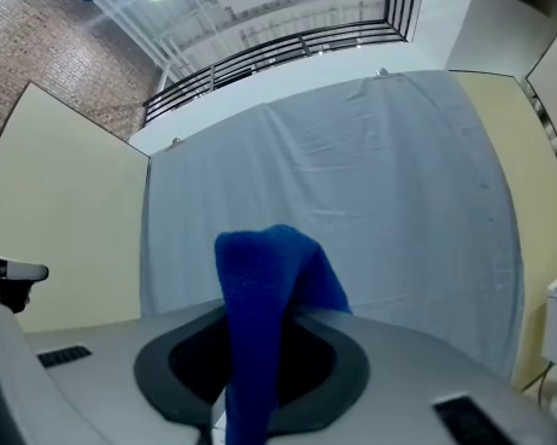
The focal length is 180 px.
From the viewpoint of this photo, the spot at pixel (158, 134) is 1.785 metres away.
The blue cloth at pixel (263, 298) has a depth from the camera of 0.085 metres.
Looking at the spot at pixel (245, 136) and the spot at pixel (292, 238), the one further back is the spot at pixel (245, 136).
The distance between the lens and the spot at pixel (164, 255) is 0.831 metres.
In this image, the depth of the spot at pixel (241, 263) is roughly 0.086 metres.
From where the picture was taken, the spot at pixel (392, 211) is about 0.585 metres away.
The depth of the spot at pixel (279, 321) is 0.087 metres.
